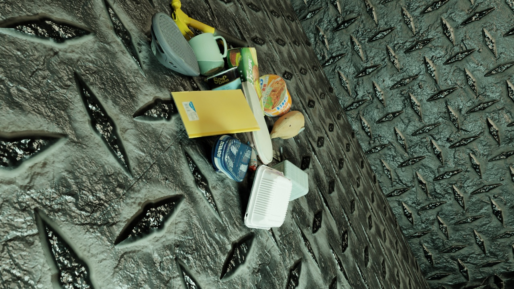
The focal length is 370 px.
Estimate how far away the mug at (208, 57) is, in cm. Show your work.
Edges: (203, 32), (218, 71)
Actual span parallel to the image plane ≈ 12.5 cm
Apparent span = √((218 - 203)² + (71 - 32)²) = 42 px
Depth = focal length × actual span / apparent span = 370 × 12.5 / 42 = 110.1 cm
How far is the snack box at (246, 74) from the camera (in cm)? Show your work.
Edges: (253, 47), (262, 113)
Actual span parallel to the image plane ≈ 21.9 cm
Apparent span = √((262 - 253)² + (113 - 47)²) = 67 px
Depth = focal length × actual span / apparent span = 370 × 21.9 / 67 = 120.9 cm
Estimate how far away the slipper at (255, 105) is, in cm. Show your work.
Edges: (245, 81), (268, 164)
Actual span parallel to the image plane ≈ 24.8 cm
Apparent span = √((268 - 245)² + (164 - 81)²) = 86 px
Depth = focal length × actual span / apparent span = 370 × 24.8 / 86 = 106.7 cm
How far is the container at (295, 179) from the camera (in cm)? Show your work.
Edges: (284, 160), (302, 196)
Actual span parallel to the image plane ≈ 13.6 cm
Apparent span = √((302 - 284)² + (196 - 160)²) = 40 px
Depth = focal length × actual span / apparent span = 370 × 13.6 / 40 = 125.8 cm
